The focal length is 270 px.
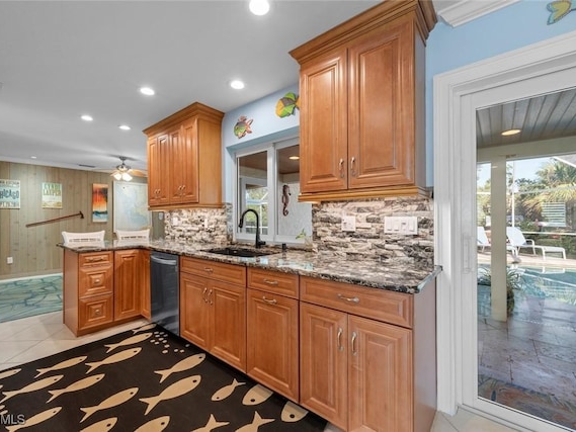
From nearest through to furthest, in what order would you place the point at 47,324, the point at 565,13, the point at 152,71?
the point at 565,13 < the point at 152,71 < the point at 47,324

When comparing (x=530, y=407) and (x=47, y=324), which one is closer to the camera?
(x=530, y=407)

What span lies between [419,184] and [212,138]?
2.39m

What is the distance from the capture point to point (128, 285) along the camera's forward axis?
3063 millimetres

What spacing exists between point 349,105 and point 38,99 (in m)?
3.23

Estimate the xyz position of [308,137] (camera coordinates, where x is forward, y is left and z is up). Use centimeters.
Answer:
(198, -14, 58)

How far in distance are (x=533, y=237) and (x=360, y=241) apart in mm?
996

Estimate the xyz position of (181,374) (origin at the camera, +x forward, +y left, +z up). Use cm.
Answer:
(206, 82, -122)

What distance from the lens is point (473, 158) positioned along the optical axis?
1.73 m

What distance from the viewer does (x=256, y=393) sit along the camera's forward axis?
1851 mm

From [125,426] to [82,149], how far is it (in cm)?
484

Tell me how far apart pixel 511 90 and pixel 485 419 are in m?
1.97

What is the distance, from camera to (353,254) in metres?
2.10

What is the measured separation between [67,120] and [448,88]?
424 centimetres

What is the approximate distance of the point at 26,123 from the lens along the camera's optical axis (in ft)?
11.3

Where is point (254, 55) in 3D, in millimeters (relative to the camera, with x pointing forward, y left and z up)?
(2082, 261, 1245)

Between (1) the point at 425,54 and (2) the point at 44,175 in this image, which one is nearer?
(1) the point at 425,54

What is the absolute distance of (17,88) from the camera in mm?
2512

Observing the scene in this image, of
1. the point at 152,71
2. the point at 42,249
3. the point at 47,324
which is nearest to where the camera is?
the point at 152,71

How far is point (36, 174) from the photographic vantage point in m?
5.64

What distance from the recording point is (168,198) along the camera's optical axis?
3.41 m

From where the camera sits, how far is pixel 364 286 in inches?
54.6

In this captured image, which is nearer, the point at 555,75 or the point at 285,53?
the point at 555,75
